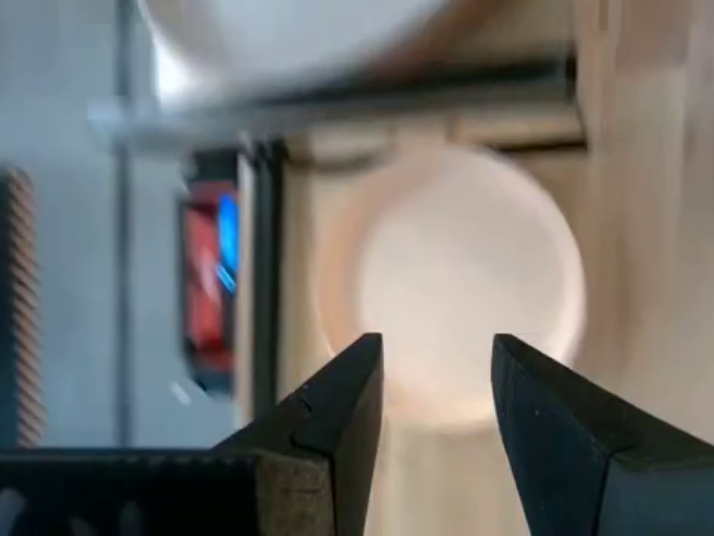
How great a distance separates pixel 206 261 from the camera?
3.445ft

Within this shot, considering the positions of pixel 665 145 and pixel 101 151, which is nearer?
pixel 665 145

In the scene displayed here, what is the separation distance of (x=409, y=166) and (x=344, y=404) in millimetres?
282

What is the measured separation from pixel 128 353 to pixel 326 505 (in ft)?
6.405

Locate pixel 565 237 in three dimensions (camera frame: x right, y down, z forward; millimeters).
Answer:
(126, -18, 280)

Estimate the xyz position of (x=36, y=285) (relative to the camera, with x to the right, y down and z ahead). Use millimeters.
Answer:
(-1288, 70, 2053)

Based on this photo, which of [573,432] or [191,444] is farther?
[191,444]

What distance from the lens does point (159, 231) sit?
66.64 inches

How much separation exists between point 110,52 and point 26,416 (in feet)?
4.939

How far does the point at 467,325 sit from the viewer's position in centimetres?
32.4

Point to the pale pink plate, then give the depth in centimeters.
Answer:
(451, 283), 32.9 centimeters

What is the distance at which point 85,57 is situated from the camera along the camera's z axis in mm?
1842

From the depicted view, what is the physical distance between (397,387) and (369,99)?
215 mm

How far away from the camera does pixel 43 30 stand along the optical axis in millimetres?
1947

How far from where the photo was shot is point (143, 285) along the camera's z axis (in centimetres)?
174.7

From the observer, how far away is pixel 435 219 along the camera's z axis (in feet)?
1.091

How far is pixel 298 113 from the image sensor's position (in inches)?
8.61
